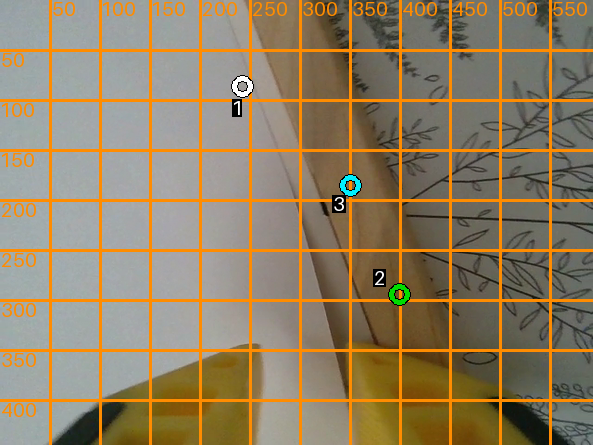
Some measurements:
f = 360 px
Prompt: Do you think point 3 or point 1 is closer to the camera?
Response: Point 3 is closer.

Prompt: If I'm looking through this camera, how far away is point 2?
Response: Depth: 8.9 centimeters.

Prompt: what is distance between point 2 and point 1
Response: It comes to 7.6 centimeters.

